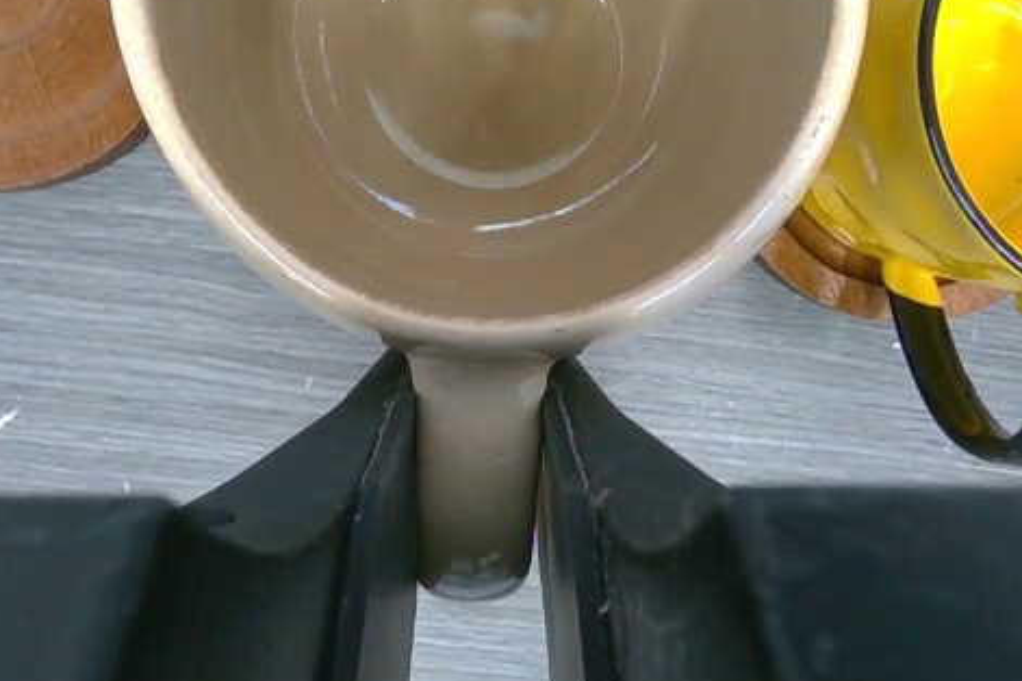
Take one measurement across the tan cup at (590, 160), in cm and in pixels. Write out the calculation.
Actual size ≈ 7.6 cm
Opposite edges: (170, 160), (821, 160)
Size in pixels = 821 − 170 = 651 px
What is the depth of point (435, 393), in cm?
11.3
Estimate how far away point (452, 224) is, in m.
0.153
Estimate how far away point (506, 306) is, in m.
0.108
